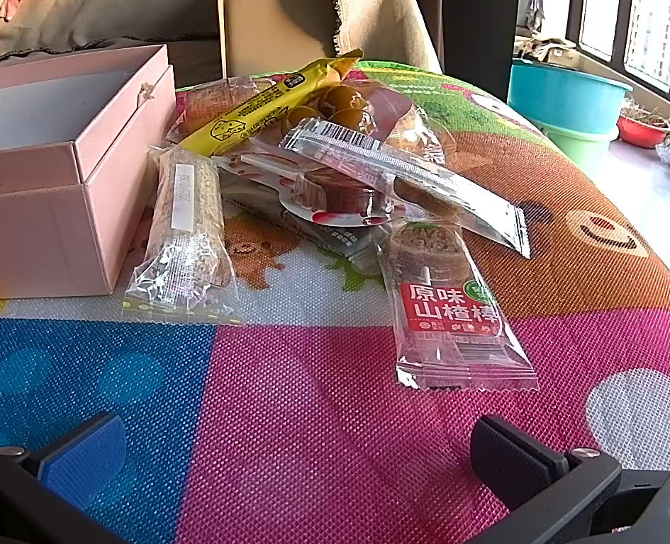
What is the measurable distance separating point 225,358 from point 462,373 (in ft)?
0.25

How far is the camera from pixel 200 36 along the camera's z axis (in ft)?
3.75

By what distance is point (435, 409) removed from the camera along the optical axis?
0.515 ft

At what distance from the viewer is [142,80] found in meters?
0.24

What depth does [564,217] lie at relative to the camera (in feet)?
0.83

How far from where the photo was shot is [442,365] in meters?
0.15

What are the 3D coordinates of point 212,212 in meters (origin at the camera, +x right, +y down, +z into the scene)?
(-0.053, -0.026, 0.224)

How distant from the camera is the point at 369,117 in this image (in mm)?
277

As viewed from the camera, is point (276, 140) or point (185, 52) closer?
point (276, 140)

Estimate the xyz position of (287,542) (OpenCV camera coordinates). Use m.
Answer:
(-0.011, 0.067, 0.119)

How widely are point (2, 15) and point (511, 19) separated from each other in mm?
1288

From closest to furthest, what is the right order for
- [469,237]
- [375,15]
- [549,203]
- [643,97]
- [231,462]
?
[231,462] < [469,237] < [549,203] < [375,15] < [643,97]

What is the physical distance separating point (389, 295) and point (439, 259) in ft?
0.08

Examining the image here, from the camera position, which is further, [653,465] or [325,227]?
[325,227]

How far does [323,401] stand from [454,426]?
0.04m

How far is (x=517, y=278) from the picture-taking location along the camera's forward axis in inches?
8.26

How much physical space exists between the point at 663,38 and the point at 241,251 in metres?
3.21

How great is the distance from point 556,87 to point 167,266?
1241 mm

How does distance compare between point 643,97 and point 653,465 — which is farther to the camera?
point 643,97

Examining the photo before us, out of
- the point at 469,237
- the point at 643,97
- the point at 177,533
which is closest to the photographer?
the point at 177,533

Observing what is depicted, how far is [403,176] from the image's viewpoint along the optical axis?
0.753 feet

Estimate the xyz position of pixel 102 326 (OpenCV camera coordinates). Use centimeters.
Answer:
(-8.6, 2.0, 18.3)

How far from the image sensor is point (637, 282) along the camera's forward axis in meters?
0.21
